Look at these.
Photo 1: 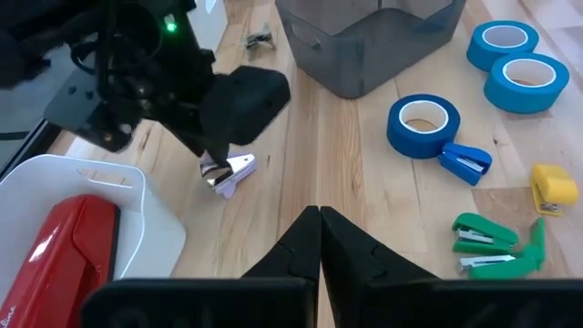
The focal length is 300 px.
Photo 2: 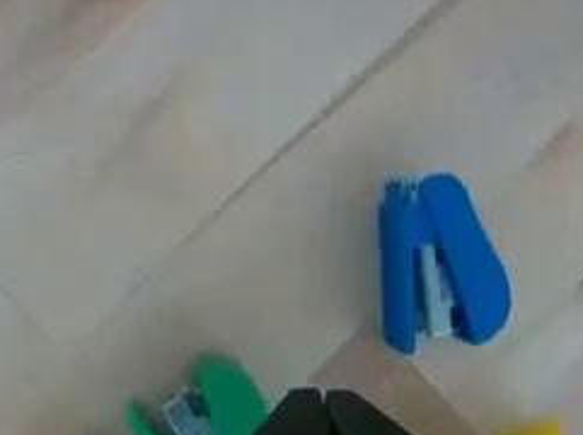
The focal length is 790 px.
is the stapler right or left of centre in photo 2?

right

